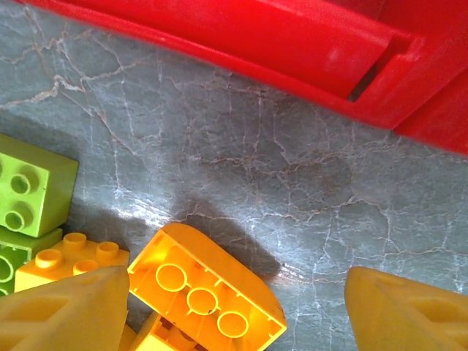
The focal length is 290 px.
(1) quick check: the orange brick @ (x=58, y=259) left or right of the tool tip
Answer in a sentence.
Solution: Horizontally, the orange brick @ (x=58, y=259) is offset from the gripper to the left.
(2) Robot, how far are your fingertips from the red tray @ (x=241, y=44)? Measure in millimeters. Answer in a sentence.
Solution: Measured from the fingertips, the red tray @ (x=241, y=44) is 72 mm away.
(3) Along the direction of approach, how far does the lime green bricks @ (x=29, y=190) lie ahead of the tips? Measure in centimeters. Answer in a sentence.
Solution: Only counting the approach direction, the lime green bricks @ (x=29, y=190) is forward of the fingertip plane by 2.7 cm.
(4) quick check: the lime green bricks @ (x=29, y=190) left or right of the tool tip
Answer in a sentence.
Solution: With the gripper as reference, the lime green bricks @ (x=29, y=190) sits to the left.
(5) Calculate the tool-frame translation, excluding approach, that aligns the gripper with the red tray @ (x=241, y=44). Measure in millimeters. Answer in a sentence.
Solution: The sideways and vertical offset from the gripper's axis to the red tray @ (x=241, y=44) is 1 mm to the right and 70 mm up.
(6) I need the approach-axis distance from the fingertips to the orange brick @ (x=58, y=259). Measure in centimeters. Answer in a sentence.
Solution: To be level with the orange brick @ (x=58, y=259), the gripper must still advance 1.9 cm.
